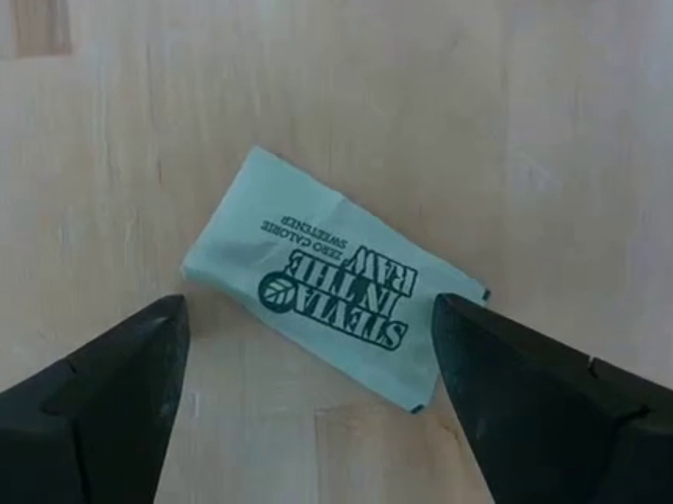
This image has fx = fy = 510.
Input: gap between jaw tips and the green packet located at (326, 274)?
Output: 1.1 cm.
